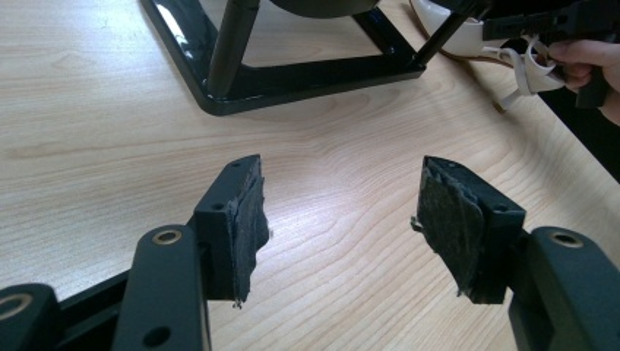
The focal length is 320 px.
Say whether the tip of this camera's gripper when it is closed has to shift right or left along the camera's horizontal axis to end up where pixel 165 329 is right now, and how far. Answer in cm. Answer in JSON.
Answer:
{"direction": "left", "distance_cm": 3.2}

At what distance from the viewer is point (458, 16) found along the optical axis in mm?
307

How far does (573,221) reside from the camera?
0.348 m

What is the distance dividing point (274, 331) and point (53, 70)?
7.40 inches

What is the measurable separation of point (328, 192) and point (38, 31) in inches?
7.93

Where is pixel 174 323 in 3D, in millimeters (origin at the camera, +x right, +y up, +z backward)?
(-21, -23, -48)

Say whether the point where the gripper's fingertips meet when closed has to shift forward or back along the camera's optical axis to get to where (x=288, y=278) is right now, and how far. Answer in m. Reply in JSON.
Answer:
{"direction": "forward", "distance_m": 0.062}

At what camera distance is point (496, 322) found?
224mm

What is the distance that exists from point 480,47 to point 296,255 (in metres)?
0.375

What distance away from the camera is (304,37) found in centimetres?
30.4

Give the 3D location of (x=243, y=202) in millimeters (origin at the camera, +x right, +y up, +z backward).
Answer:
(-17, -7, -84)

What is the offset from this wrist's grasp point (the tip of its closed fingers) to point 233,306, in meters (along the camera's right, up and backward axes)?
(-0.048, -0.058, -0.042)

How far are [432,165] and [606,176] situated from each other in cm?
54.1

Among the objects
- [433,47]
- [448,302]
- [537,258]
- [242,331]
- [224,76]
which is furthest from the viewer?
[433,47]

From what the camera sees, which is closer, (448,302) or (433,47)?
(448,302)

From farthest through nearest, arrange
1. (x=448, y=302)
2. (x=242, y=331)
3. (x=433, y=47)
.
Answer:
(x=433, y=47), (x=448, y=302), (x=242, y=331)

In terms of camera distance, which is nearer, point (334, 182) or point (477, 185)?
point (477, 185)

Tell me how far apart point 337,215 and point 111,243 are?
128mm

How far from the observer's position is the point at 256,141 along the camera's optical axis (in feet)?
0.703

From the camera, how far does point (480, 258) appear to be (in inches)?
2.91

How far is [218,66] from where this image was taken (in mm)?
185

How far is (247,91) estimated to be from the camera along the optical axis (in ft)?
0.722

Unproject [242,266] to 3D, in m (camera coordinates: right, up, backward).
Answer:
(-0.017, -0.024, -0.082)

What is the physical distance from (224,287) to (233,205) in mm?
20

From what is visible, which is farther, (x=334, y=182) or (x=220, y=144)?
(x=334, y=182)

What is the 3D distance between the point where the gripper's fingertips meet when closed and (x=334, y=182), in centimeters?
11.3

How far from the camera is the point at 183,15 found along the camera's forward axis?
230mm
